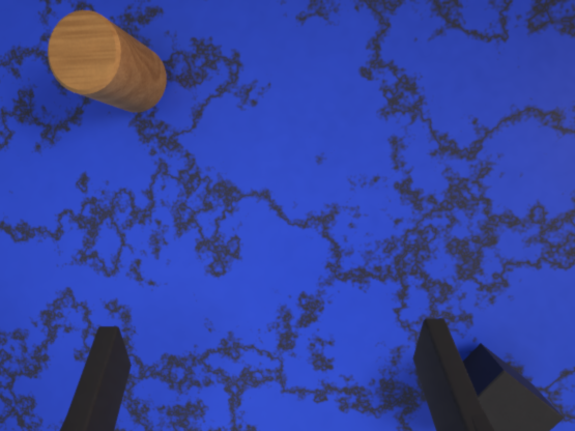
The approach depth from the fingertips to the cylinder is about ten centimetres.
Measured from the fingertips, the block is twelve centimetres away.
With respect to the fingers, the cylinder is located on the left.
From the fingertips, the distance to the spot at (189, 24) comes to seventeen centimetres.
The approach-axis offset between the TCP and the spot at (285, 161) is twelve centimetres.
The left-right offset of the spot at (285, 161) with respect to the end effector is one centimetre to the right.
